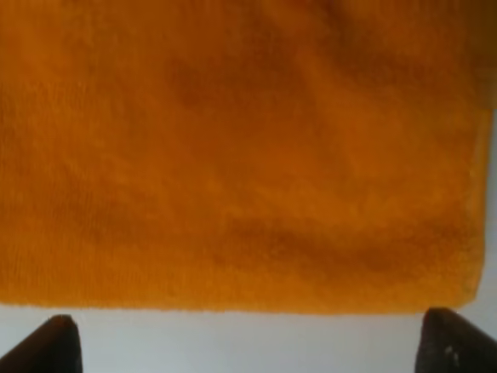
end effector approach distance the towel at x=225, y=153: 0.062 meters
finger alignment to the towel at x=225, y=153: Left: 0.004 meters; up: 0.026 meters
